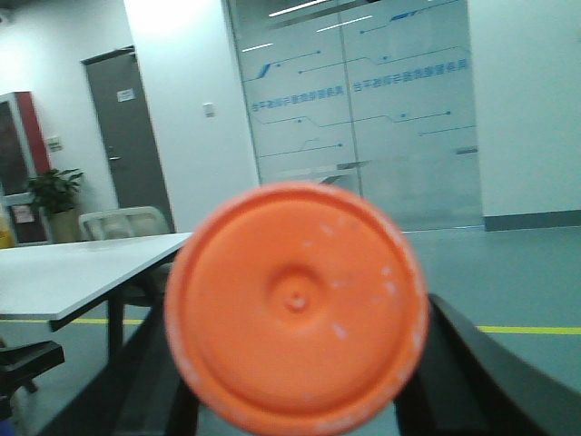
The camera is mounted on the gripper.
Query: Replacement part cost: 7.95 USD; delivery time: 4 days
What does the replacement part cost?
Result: The replacement part costs 7.95 USD.
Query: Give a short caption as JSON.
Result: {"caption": "A round orange object close to the camera in a room with a white table and glass panels"}
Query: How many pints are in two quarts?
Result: Four pints.
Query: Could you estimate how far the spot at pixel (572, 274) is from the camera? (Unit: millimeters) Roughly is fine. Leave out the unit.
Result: 2341
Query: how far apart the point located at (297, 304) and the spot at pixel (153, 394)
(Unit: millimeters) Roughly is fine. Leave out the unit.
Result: 30
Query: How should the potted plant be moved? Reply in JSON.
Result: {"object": "potted plant", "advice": "Hold it by the pot, keep it upright and avoid pulling on the leaves."}
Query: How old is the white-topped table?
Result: Can't tell from the photo.
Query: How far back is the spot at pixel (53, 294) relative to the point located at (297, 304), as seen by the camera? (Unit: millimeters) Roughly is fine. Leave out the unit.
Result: 1184
